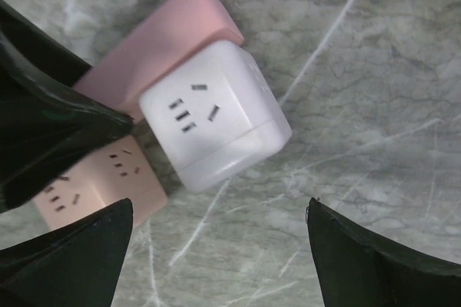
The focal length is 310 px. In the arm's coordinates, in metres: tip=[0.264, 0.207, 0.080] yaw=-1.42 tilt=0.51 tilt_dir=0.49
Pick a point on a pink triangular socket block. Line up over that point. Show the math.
Pink triangular socket block: pixel (115, 173)
Where the gripper would land: (240, 157)
Error right in the image ~ -0.072 m
Error up in the image ~ 0.001 m
Image right, in the arm's axes = (cos(yaw), sin(yaw)) = (cos(-1.42), sin(-1.42)) = (0.150, -0.989)
Image up, in the arm's axes = (-sin(yaw), cos(yaw)) = (0.989, 0.150)
Move = error right * image right + error up * image up = -0.072 * (0.150, -0.989) + 0.001 * (0.989, 0.150) = (-0.010, 0.071) m
New position = tip + move = (0.264, 0.207) + (-0.010, 0.071) = (0.254, 0.278) m
Length of the move = sqrt((-0.010)**2 + 0.071**2) = 0.072 m
Lined up before the move (within 0.02 m)? 0.072 >= 0.02, so no
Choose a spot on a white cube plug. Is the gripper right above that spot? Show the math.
White cube plug: pixel (215, 117)
Where the gripper would land: (240, 157)
Error right in the image ~ -0.003 m
Error up in the image ~ 0.043 m
Image right, in the arm's axes = (cos(yaw), sin(yaw)) = (cos(-1.42), sin(-1.42)) = (0.150, -0.989)
Image up, in the arm's axes = (-sin(yaw), cos(yaw)) = (0.989, 0.150)
Move = error right * image right + error up * image up = -0.003 * (0.150, -0.989) + 0.043 * (0.989, 0.150) = (0.042, 0.009) m
New position = tip + move = (0.264, 0.207) + (0.042, 0.009) = (0.306, 0.216) m
Length of the move = sqrt(0.042**2 + 0.009**2) = 0.043 m
Lined up (within 0.02 m)? 0.043 >= 0.02, so no
